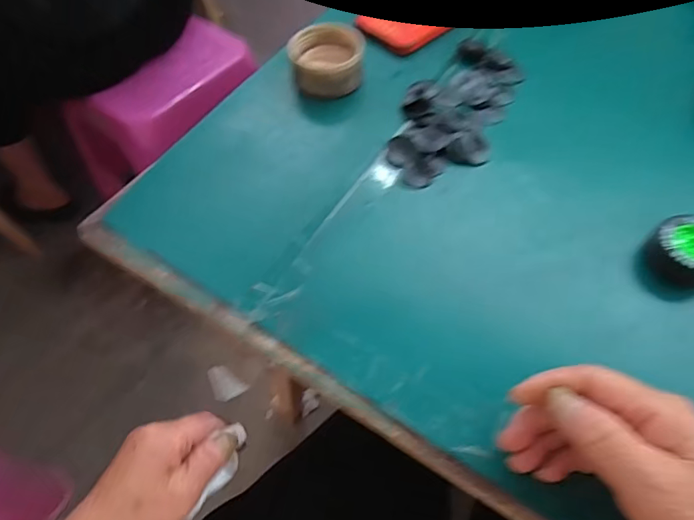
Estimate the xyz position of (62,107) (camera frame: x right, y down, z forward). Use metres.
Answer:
(-0.556, -0.299, 0.920)

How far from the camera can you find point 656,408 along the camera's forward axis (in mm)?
215

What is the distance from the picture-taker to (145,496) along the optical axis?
0.268 meters

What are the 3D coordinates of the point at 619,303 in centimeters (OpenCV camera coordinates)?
(18.6, 3.0, 32.1)

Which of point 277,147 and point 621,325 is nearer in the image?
point 621,325

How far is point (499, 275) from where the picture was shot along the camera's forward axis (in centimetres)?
34.1

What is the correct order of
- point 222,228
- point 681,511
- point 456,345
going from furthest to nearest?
point 222,228 > point 456,345 > point 681,511

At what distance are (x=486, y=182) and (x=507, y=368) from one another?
6.13 inches

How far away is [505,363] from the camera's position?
30.2 centimetres

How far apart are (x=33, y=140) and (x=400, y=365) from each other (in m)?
1.087

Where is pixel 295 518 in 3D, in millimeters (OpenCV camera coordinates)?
(-51, 257, 467)

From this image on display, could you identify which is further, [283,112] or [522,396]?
[283,112]

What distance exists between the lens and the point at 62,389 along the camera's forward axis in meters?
1.048

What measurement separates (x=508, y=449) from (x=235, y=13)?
152.9cm

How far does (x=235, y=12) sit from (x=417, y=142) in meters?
1.296

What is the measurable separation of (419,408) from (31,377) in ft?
3.607

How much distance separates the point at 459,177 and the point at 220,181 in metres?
0.194

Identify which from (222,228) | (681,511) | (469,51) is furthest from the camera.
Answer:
(469,51)

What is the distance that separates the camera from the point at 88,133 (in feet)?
3.106

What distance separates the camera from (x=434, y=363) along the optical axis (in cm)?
29.9

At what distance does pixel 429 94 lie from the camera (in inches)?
17.12

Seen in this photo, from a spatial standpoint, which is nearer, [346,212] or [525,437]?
[525,437]

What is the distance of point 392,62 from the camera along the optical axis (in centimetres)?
47.1
